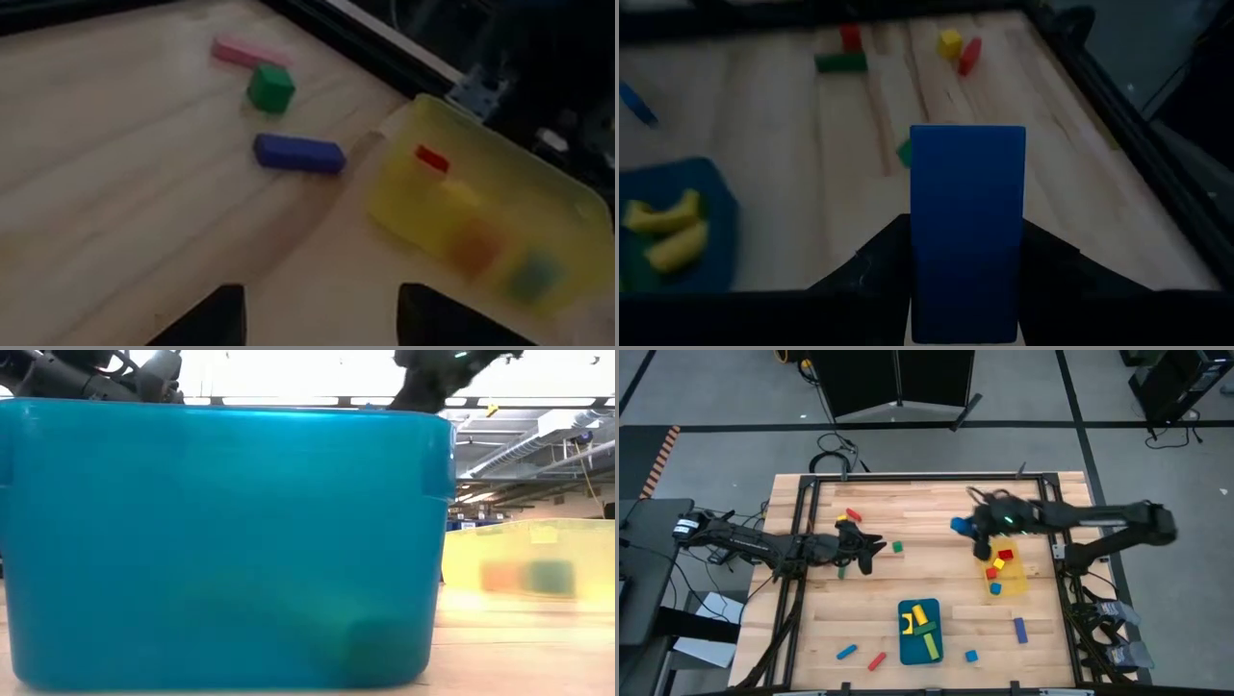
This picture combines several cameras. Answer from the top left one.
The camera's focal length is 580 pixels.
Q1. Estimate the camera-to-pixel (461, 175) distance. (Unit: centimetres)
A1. 53.2 cm.

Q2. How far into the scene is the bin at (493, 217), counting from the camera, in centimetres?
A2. 42.7 cm.

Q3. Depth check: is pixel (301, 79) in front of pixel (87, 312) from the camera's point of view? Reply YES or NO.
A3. NO.

